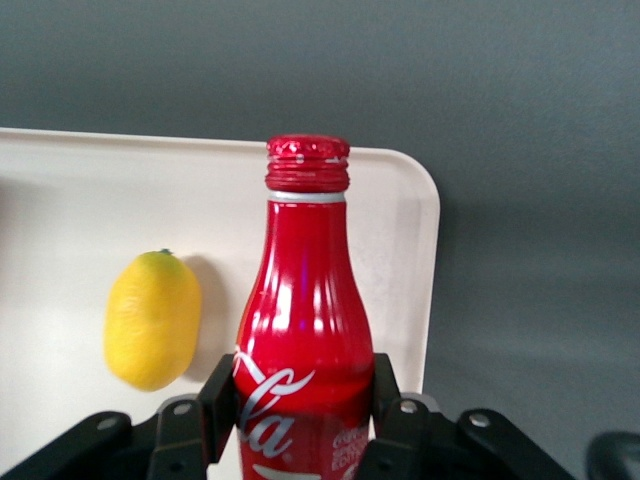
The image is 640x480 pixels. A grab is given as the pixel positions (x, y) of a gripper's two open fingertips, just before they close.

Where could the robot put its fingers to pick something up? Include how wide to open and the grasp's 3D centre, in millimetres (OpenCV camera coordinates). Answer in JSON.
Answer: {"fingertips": [[103, 285], [221, 354]], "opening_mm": 88, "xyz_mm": [-100, 48, 236]}

